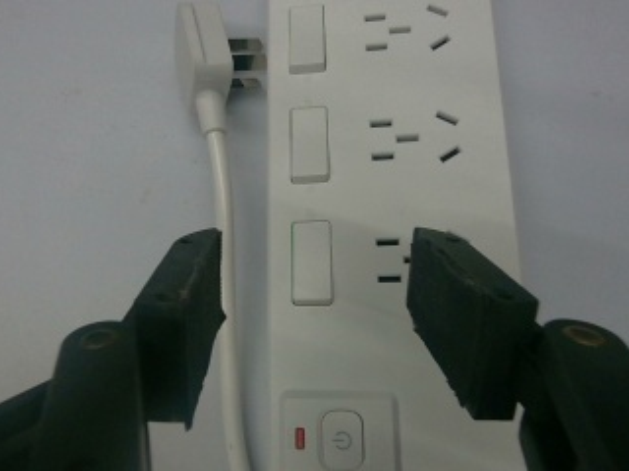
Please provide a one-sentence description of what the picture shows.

Two dark gripper fingers are positioned over a white power strip with switches and sockets, beside its white cord and plug on a pale surface.

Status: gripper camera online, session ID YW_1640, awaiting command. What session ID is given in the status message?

YW_1640

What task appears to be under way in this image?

Apparently reaching toward a power strip

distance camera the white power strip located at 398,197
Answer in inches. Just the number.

6.0

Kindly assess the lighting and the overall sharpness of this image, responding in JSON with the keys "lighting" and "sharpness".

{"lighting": "dim and even", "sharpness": "slightly soft"}

